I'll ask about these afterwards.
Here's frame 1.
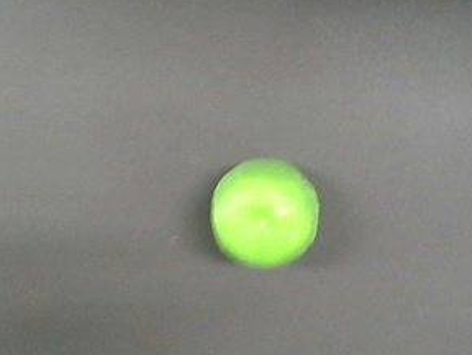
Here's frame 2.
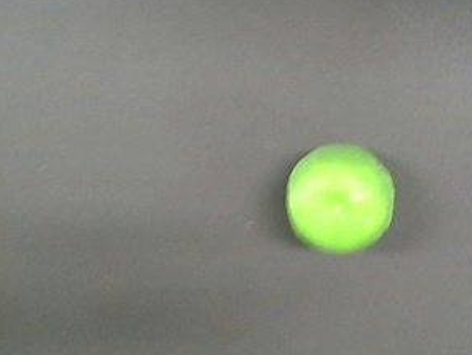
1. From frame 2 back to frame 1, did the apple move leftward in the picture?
yes
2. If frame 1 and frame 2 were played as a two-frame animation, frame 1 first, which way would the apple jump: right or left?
right
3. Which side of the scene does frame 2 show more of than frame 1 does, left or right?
left
